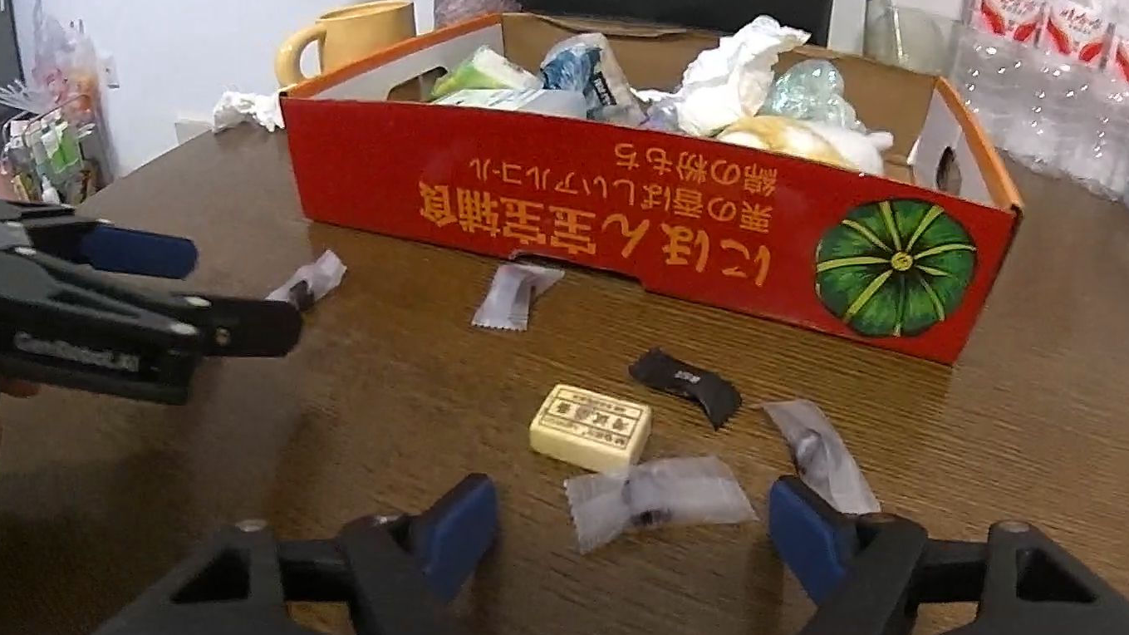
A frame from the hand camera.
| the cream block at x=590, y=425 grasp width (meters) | 0.024 |
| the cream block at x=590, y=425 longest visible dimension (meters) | 0.034 |
